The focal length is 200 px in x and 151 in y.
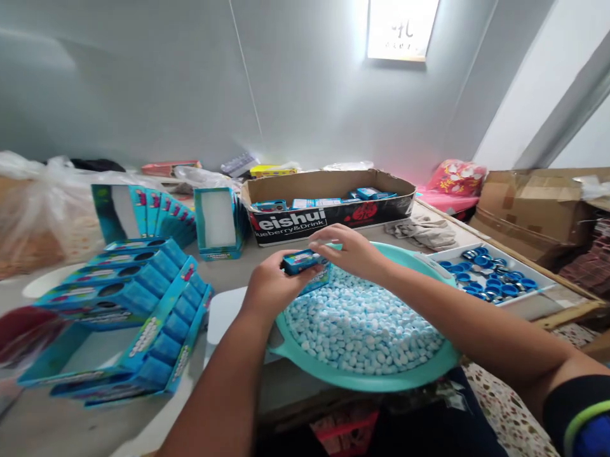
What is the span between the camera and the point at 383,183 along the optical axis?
0.733 meters

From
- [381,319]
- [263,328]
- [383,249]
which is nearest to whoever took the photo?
[263,328]

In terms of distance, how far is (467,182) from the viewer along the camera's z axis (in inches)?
45.91

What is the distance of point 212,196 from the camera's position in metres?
0.625

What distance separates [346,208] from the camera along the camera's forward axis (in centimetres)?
52.5

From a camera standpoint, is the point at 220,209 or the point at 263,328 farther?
the point at 220,209

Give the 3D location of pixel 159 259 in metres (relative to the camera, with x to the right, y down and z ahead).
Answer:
(-0.213, 0.062, 0.348)

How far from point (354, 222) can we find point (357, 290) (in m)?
0.279

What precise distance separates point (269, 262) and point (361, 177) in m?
0.688

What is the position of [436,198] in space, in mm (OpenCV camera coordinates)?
(915, -278, 1264)

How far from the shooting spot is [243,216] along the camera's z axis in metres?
0.622

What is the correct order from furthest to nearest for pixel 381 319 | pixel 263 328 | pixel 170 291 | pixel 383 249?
pixel 383 249, pixel 170 291, pixel 381 319, pixel 263 328

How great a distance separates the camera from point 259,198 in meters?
0.764

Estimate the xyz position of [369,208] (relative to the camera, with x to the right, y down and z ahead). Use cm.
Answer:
(18.3, -7.4, 54.4)

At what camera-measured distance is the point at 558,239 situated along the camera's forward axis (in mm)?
844

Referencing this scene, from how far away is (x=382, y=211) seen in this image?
22.65 inches

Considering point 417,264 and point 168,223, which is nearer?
point 417,264

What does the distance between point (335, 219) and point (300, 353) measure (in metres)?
0.389

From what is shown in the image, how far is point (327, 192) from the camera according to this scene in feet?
2.680

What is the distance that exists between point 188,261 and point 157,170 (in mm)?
897

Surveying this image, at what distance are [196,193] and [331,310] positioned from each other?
52.1 cm

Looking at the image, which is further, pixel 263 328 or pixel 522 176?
pixel 522 176

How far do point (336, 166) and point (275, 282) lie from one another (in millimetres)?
1075
